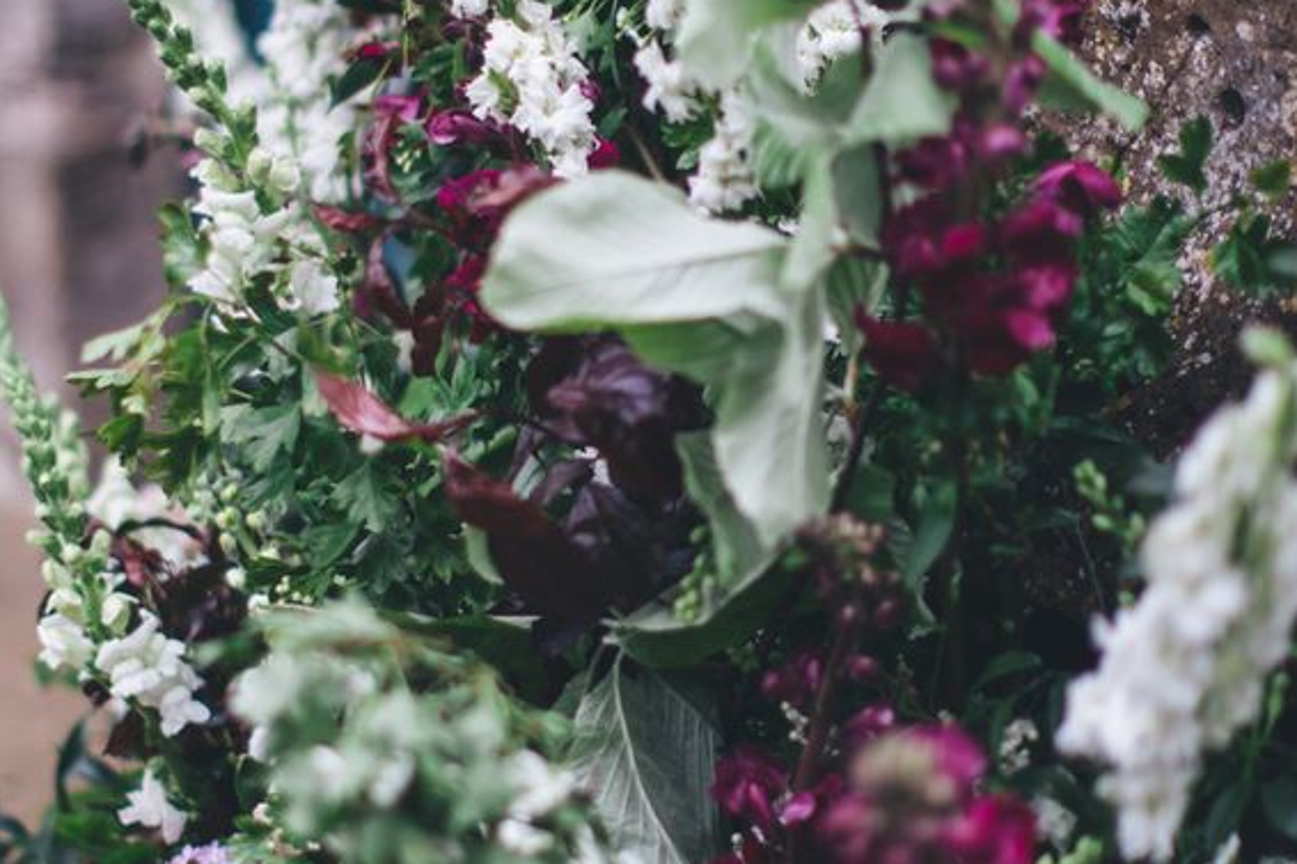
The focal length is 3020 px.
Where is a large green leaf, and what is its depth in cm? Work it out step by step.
Pixel: (626, 260)
Edge pixels: (493, 260), (780, 260)
Apparent span = 780 - 493 = 287 px
True span: about 10.3 cm
Depth = focal length * true span / apparent span = 3020 * 10.3 / 287 = 108.4 cm
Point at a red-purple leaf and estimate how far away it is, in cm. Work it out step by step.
Pixel: (379, 413)
Edge pixels: (317, 390), (450, 434)
Apparent span = sqrt((450 - 317)^2 + (434 - 390)^2) = 140 px
True span: about 5.6 cm
Depth = focal length * true span / apparent span = 3020 * 5.6 / 140 = 120.8 cm
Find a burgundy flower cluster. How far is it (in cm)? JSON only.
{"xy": [986, 143], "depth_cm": 104.4}
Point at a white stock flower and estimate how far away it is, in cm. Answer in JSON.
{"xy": [1222, 590], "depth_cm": 95.5}
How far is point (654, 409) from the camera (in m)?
1.157
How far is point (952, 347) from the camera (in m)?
1.090
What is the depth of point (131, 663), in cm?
130.5
